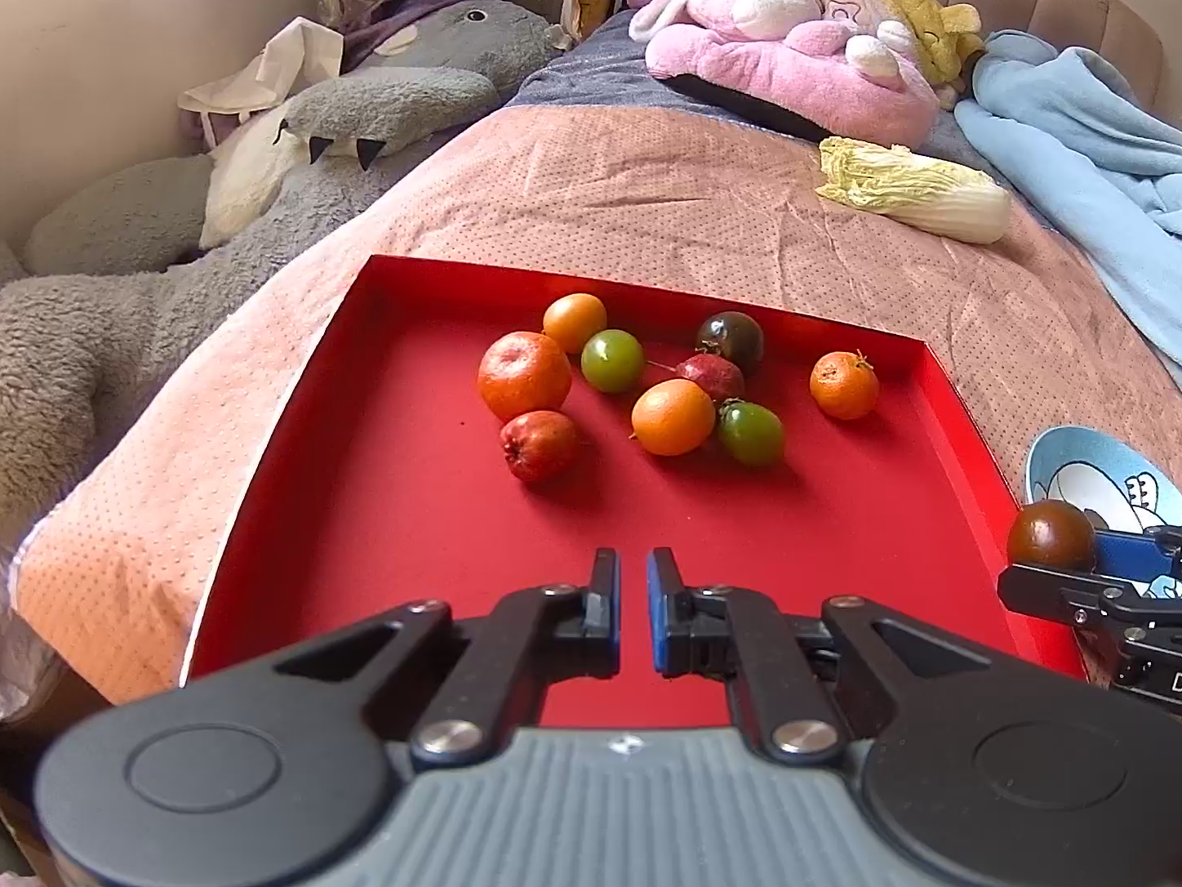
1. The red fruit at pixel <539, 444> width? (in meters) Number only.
0.030
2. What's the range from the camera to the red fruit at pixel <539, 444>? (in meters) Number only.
0.234
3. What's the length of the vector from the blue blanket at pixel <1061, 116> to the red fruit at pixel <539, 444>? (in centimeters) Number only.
100.4
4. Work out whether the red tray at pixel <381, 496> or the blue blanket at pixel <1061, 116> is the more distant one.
blue blanket
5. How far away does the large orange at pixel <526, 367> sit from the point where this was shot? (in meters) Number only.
0.251
